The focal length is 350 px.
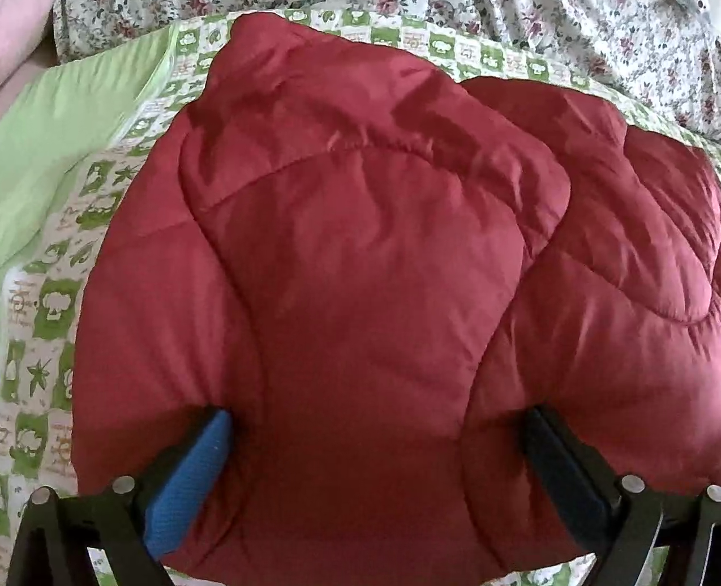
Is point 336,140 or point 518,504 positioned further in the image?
point 336,140

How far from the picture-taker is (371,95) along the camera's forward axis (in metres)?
0.151

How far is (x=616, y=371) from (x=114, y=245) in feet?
0.605

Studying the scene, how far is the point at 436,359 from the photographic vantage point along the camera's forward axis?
94mm

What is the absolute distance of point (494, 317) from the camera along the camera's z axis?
102 mm

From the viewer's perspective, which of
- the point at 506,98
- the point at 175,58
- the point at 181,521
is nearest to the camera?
the point at 181,521

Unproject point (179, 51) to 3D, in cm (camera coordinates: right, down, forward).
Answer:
(-26.5, -35.0, 36.5)

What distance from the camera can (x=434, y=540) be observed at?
3.06 inches

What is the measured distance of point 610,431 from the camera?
8.4cm

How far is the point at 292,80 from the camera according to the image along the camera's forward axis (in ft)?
0.480

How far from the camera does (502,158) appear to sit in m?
0.135

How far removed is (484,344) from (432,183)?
63mm

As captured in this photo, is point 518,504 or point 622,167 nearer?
point 518,504

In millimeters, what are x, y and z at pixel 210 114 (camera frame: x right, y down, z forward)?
(-78, -92, 150)

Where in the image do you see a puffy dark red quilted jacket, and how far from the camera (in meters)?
[372, 290], 0.101 meters

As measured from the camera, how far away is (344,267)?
0.340ft

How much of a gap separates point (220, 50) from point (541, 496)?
10.50 inches

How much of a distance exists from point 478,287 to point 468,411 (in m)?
0.039

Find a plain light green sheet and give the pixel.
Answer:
(10, 188)
